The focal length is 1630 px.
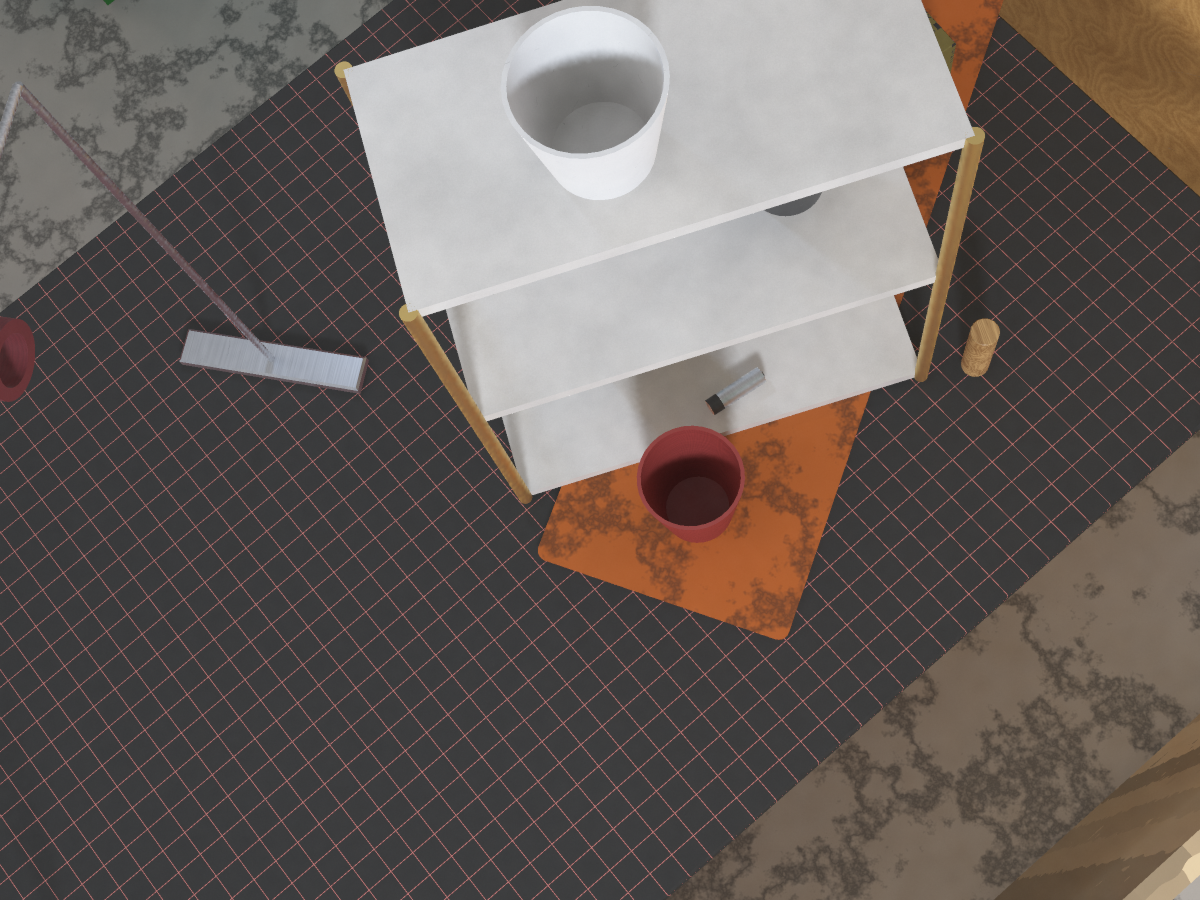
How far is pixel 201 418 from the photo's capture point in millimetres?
1377

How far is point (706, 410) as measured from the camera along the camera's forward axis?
1.313m

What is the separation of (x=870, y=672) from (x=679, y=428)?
0.790 ft

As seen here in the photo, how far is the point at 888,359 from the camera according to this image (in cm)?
130.7

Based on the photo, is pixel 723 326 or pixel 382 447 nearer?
pixel 723 326

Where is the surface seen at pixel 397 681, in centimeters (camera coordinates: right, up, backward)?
(-16.1, -18.4, -129.4)

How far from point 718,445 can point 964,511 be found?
0.209 metres

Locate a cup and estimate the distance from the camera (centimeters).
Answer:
(691, 482), 130.5 centimeters

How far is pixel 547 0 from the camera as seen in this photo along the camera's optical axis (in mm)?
1450

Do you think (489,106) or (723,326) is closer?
(489,106)

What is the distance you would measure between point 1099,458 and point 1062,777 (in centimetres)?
70.6

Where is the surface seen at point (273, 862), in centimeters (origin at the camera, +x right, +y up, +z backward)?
(-25.4, -32.0, -126.6)

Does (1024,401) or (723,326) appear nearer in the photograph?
(723,326)

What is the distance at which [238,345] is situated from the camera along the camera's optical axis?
1378mm

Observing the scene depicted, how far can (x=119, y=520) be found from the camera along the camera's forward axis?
1360 millimetres

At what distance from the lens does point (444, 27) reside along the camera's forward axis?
1455mm

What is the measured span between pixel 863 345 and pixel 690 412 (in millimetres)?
149

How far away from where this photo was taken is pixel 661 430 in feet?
4.306
